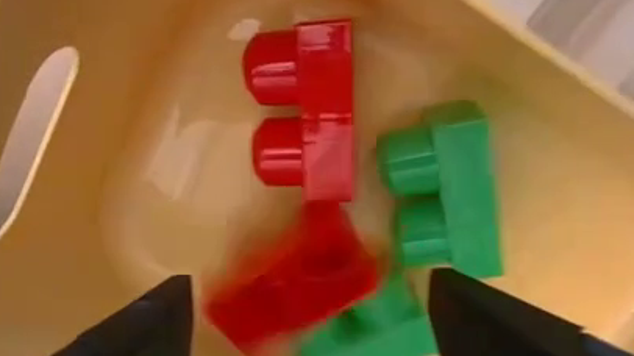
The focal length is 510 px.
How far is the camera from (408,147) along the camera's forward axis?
196mm

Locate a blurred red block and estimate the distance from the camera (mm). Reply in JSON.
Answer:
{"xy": [292, 281], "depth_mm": 200}

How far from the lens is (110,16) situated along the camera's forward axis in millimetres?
128

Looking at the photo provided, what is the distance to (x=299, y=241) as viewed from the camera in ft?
0.674

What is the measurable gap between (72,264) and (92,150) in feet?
0.188

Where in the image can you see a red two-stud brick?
(306, 110)

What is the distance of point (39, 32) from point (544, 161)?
7.77 inches

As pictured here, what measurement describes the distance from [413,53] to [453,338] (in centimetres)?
13.7

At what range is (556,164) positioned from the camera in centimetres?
22.5

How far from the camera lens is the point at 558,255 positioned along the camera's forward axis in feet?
0.785

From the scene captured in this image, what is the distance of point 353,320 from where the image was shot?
22.5 cm

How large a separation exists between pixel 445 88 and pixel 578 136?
0.059 m

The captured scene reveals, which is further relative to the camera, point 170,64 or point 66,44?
point 170,64

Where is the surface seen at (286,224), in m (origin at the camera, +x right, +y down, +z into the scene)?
(-0.014, 0.021, 0.228)

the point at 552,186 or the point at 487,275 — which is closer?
the point at 487,275

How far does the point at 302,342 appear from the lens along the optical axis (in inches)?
8.89

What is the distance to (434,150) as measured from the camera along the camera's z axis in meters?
0.189

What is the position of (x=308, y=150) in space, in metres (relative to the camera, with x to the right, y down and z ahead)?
(-0.004, -0.009, 0.181)

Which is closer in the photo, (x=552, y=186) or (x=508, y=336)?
(x=508, y=336)
